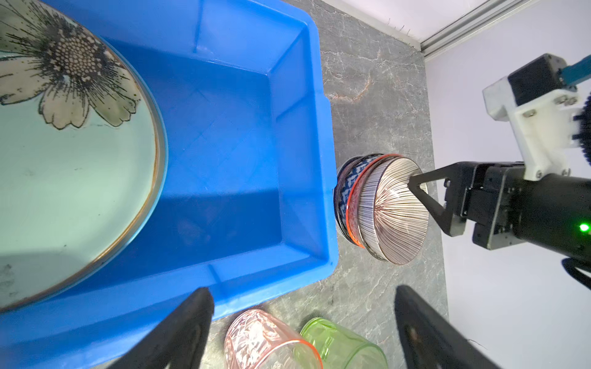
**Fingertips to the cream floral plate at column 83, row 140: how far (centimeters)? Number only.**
19.6

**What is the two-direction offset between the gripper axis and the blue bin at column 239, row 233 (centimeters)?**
left: 7.0 / down: 7.6

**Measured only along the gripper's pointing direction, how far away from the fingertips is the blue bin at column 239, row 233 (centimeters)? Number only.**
13.5

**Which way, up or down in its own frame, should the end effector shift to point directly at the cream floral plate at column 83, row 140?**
up

